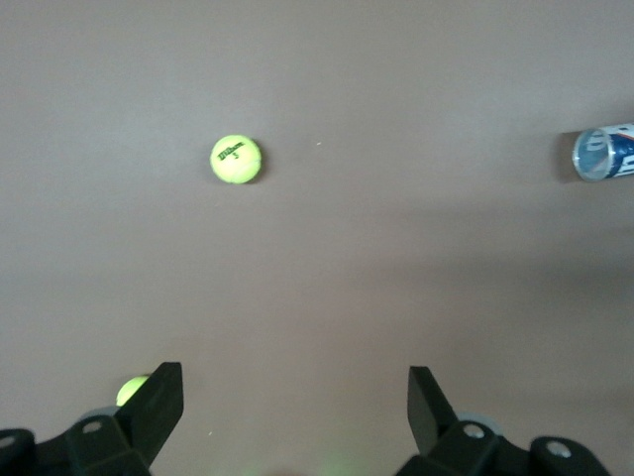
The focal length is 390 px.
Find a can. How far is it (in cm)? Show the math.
Pixel: (604, 149)
Edges: (603, 127), (603, 178)
Span in pixels = 178 - 127 = 51 px
Physical span ~ 7.2 cm
Distance from the camera = focal length * physical span / span in pixels = 390 * 7.2 / 51 = 55.1 cm
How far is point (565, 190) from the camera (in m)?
0.601
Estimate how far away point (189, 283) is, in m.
0.626
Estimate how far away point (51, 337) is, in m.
0.644
